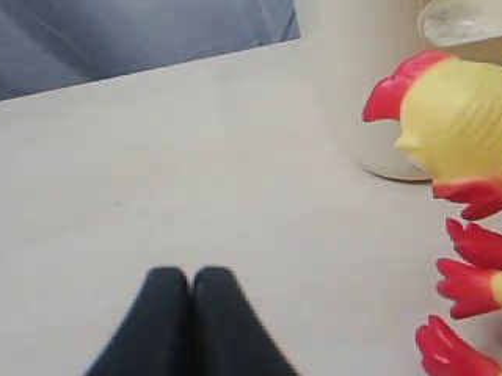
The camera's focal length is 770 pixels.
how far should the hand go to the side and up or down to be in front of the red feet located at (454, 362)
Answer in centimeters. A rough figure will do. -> right by 11 and down by 14
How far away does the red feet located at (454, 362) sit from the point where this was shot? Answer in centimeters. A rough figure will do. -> 32
